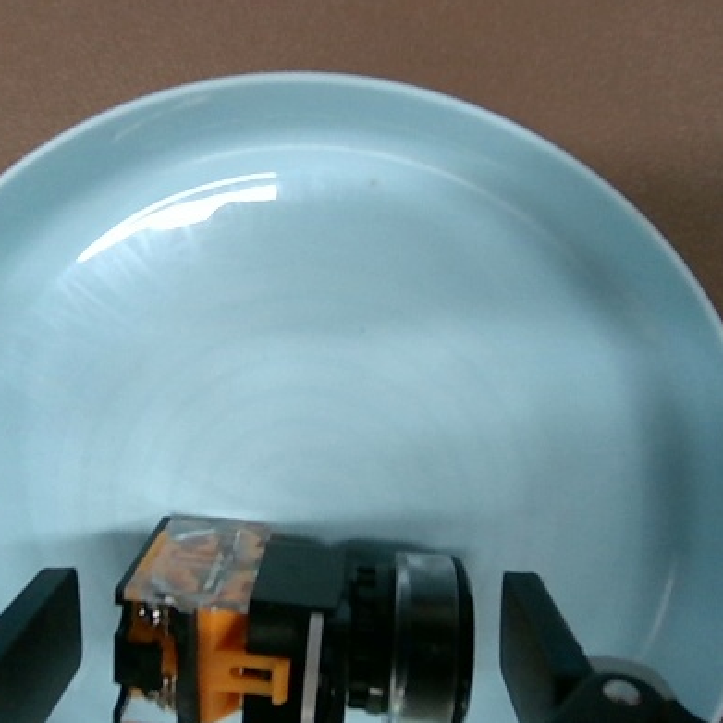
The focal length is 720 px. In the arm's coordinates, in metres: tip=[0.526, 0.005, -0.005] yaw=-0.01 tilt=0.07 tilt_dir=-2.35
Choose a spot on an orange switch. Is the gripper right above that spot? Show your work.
Orange switch: pixel (293, 655)
Where the gripper would land: (289, 611)
Gap right in the image ≈ 0.005 m
Gap up in the image ≈ 0.010 m (measured parallel to the ground, though from here the point appears below the landing spot)
Image right, in the arm's axes = (cos(yaw), sin(yaw)) = (cos(-0.01), sin(-0.01)) = (1.000, -0.010)
Image up, in the arm's axes = (-sin(yaw), cos(yaw)) = (0.010, 1.000)
Move = gap right * image right + gap up * image up = 0.005 * (1.000, -0.010) + 0.010 * (0.010, 1.000) = (0.005, 0.010) m
New position = tip + move = (0.526, 0.005) + (0.005, 0.010) = (0.531, 0.015) m
Distance to move = sqrt(0.005^2 + 0.010^2) = 0.011 m
Lined up (within 0.02 m)? 0.011 < 0.02, so yes
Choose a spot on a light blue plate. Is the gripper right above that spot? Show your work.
Light blue plate: pixel (293, 298)
Where the gripper would land: (289, 611)
Gap right in the image ≈ 0.003 m
Gap up in the image ≈ 0.072 m
Image right, in the arm's axes = (cos(yaw), sin(yaw)) = (cos(-0.01), sin(-0.01)) = (1.000, -0.010)
Image up, in the arm's axes = (-sin(yaw), cos(yaw)) = (0.010, 1.000)
Move = gap right * image right + gap up * image up = 0.003 * (1.000, -0.010) + 0.072 * (0.010, 1.000) = (0.004, 0.072) m
New position = tip + move = (0.526, 0.005) + (0.004, 0.072) = (0.530, 0.077) m
Distance to move = sqrt(0.004^2 + 0.072^2) = 0.072 m
Lined up (within 0.02 m)? 0.072 >= 0.02, so no
